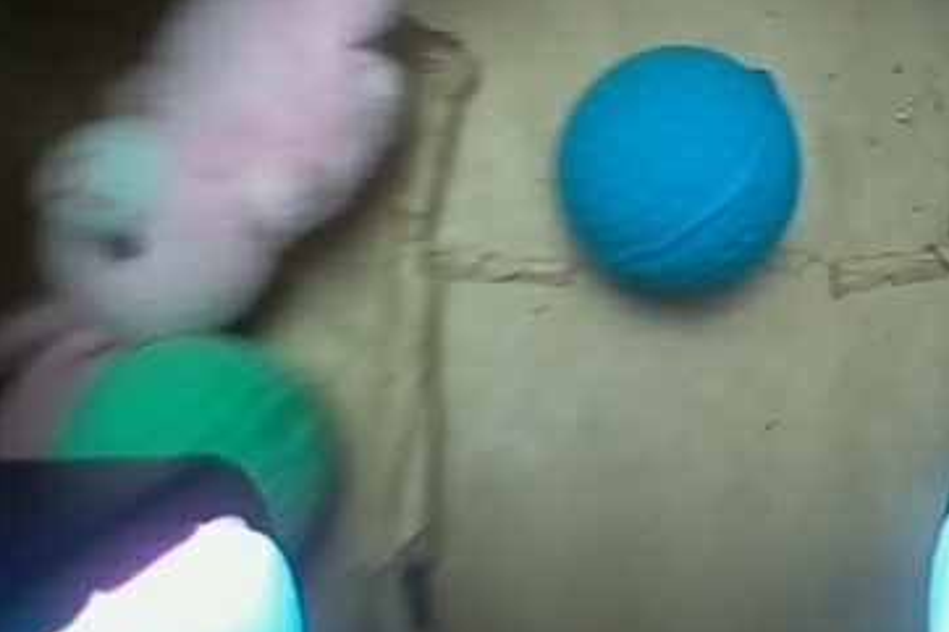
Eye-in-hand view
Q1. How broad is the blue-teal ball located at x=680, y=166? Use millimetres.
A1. 38 millimetres.

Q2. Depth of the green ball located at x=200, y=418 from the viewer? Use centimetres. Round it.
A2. 12 centimetres.

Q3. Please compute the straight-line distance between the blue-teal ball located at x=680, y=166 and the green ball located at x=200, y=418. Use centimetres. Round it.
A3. 8 centimetres.

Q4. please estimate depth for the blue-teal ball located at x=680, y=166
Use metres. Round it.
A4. 0.13 metres.

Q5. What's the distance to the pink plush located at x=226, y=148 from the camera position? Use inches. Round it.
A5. 5 inches.

